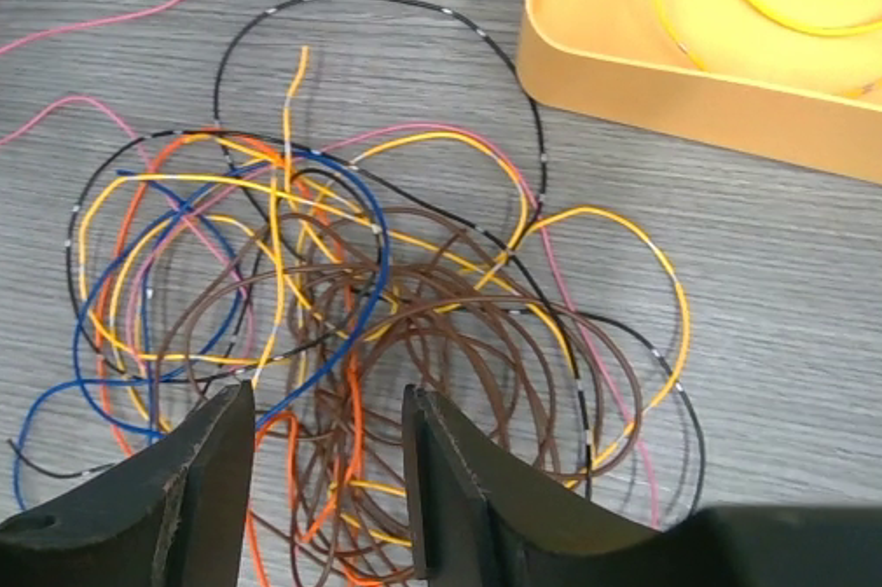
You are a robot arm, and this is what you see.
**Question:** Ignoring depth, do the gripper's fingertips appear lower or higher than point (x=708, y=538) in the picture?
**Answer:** Higher.

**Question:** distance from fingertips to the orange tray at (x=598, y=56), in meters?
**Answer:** Approximately 0.109 meters.

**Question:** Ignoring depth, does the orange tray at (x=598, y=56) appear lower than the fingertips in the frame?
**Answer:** No.

